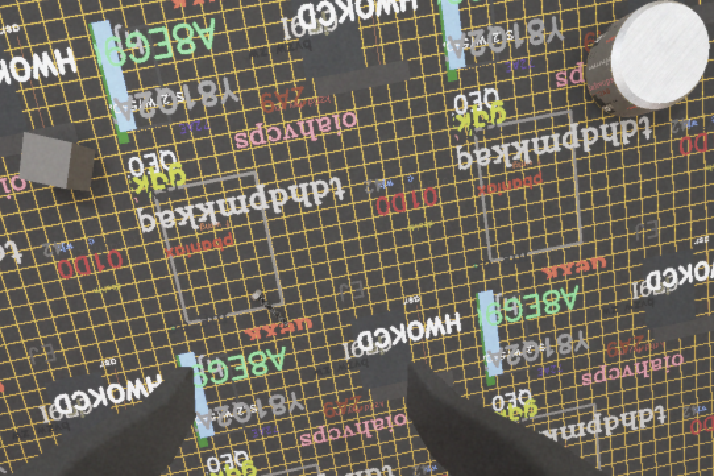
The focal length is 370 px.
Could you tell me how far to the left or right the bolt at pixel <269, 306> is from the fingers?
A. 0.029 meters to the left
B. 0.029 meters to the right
A.
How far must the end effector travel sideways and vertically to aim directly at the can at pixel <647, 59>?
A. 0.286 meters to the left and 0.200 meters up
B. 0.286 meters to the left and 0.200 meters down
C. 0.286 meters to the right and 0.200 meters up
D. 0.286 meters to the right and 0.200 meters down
C.
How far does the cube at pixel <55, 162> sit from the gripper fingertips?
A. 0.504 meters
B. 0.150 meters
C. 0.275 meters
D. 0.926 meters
C.
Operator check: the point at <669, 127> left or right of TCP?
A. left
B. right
B.
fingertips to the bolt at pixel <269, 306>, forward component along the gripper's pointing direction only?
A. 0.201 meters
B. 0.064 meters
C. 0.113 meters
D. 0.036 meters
A.
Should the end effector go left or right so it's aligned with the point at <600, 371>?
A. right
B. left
A.
